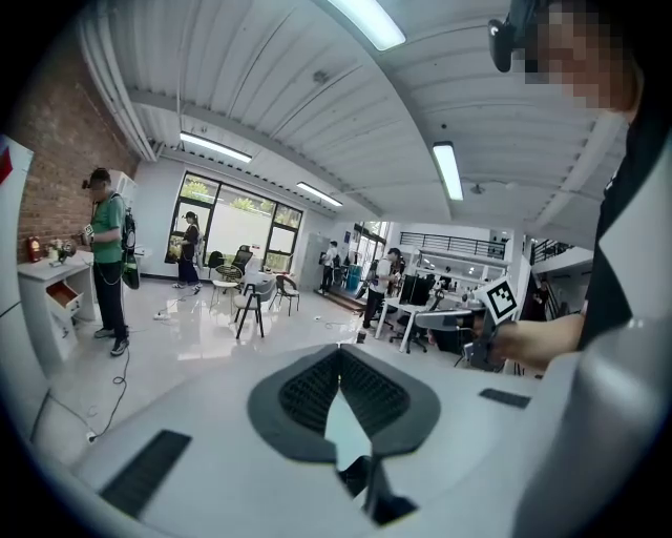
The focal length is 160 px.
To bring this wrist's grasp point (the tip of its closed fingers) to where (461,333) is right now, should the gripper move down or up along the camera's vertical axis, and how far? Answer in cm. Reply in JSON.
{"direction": "down", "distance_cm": 6.2}

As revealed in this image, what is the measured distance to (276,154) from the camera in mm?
2150

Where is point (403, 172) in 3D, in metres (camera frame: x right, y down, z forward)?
(1.097, -1.595, 2.275)

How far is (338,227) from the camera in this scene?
5.266 metres

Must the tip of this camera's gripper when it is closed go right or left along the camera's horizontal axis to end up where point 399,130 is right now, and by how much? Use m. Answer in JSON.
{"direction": "right", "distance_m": 0.724}

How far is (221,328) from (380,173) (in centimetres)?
348.7

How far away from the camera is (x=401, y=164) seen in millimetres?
2081

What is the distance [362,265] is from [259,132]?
4.134 metres

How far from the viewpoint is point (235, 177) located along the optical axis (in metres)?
3.168

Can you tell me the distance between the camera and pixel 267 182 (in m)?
3.725

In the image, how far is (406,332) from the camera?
2.305m

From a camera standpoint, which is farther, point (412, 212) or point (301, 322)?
point (412, 212)

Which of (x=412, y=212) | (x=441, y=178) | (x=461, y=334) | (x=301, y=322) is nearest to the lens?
(x=461, y=334)

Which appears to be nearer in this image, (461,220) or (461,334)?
(461,334)

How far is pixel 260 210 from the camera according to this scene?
4.065m

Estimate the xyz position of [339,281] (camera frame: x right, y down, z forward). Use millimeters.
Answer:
(75, 390, 5089)

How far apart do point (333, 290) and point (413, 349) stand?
2.858m

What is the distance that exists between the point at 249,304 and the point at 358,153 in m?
2.611

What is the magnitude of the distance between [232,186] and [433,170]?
4.416m

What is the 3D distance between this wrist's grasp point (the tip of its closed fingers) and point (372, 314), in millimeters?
2798

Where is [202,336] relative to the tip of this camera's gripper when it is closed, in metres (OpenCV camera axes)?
(-1.633, 0.762, 1.367)

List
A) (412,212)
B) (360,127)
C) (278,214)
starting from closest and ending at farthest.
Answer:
(360,127), (412,212), (278,214)

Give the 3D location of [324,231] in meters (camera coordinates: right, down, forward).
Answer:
(-0.410, -1.240, 5.149)

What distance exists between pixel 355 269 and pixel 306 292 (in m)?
1.708

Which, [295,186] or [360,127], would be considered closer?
[360,127]

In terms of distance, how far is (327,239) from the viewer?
4999 mm

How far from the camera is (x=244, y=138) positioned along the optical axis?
1717 millimetres
